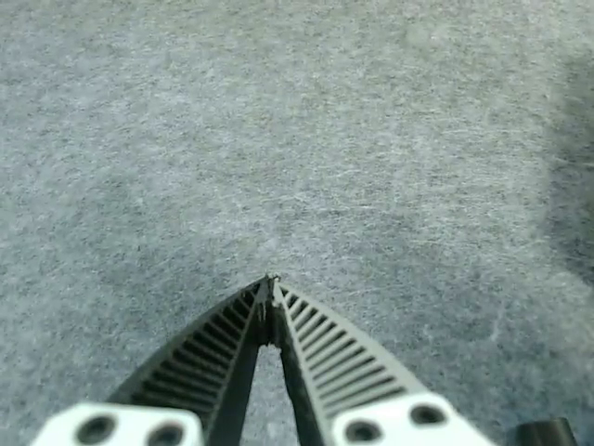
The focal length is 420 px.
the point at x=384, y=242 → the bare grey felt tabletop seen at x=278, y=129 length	3.9 in
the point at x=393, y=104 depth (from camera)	10.5 in
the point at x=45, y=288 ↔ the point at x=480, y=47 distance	12.1 in
